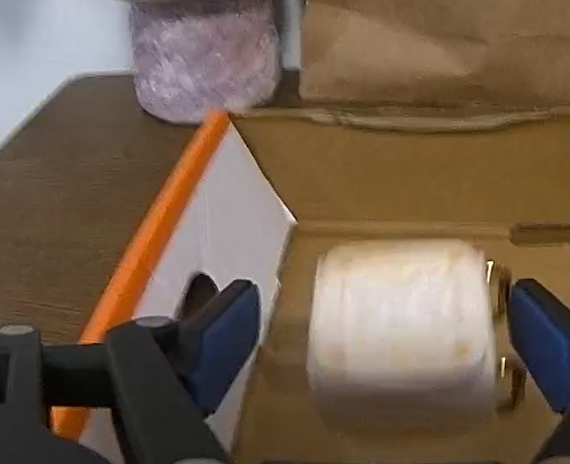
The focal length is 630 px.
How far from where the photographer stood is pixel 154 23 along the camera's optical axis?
0.39 m

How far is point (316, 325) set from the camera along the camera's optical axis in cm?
14.0

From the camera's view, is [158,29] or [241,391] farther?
[158,29]

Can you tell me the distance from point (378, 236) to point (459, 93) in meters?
0.14

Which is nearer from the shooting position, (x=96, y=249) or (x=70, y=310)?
(x=70, y=310)

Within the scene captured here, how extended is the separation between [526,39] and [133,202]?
0.27 metres

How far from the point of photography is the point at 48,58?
56.4 centimetres

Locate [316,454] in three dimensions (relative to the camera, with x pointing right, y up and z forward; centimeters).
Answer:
(0.9, -8.1, 22.0)

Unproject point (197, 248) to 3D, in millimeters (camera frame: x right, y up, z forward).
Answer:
(-33, -6, 238)

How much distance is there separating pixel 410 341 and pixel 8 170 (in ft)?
1.20

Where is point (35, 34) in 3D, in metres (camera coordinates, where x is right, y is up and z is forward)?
(-0.244, 0.178, 0.550)

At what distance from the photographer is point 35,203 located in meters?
0.38

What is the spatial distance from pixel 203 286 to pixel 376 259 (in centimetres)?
10.2

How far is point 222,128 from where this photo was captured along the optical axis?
0.904 feet

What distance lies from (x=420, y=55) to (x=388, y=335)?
30.5 centimetres

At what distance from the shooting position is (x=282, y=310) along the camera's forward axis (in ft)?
0.91

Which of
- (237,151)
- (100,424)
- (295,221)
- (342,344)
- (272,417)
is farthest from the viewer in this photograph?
(295,221)

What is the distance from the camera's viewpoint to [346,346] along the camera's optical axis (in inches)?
5.25

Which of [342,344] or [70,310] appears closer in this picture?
[342,344]

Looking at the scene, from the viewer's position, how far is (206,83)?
1.345ft

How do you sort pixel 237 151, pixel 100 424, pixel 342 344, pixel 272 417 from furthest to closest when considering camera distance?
pixel 237 151 → pixel 272 417 → pixel 100 424 → pixel 342 344

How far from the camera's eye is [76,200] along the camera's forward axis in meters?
0.37

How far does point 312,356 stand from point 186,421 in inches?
2.42
